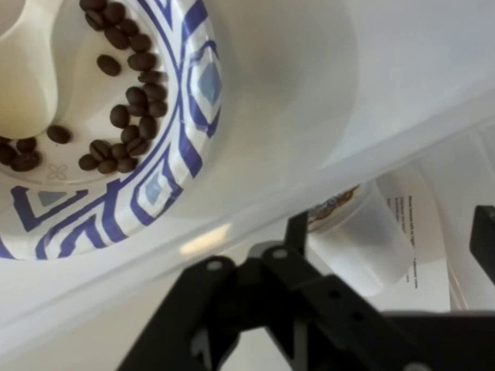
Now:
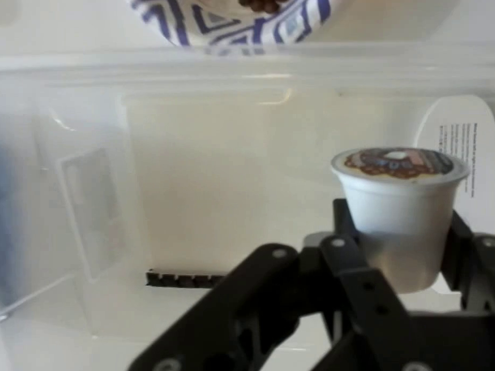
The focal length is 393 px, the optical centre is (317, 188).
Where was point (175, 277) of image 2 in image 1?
out of view
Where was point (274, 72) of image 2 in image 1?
[152, 237]
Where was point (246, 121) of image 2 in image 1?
[130, 306]
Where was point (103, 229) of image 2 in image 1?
out of view
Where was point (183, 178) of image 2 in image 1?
out of view
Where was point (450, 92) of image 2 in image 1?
hidden
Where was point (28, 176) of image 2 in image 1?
out of view
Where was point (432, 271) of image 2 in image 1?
moved
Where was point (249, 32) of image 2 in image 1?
[99, 208]
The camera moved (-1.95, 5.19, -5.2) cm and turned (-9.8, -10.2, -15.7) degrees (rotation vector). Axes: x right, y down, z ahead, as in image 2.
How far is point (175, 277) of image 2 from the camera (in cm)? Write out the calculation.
In image 1: out of view, so can't triangulate
Depth ~ 33.4 cm
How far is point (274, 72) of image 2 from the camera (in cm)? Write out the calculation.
In image 1: (152, 237)
Lens distortion: small
With the camera's turn undone = (152, 237) rotated by (9.8, 10.2, 15.7) degrees = (231, 135)
Parallax in y = 135 - 72 = 63 px
Pixels from centre = 135 - 188 = -53 px
Depth = (focal length * move down - pixels from centre * move ahead) / parallax = (393 * 5.19 - (-53) * (-5.2)) / 63 = (2039.67 - 275.6) / 63 = 1764.07 / 63 = 28.0 cm
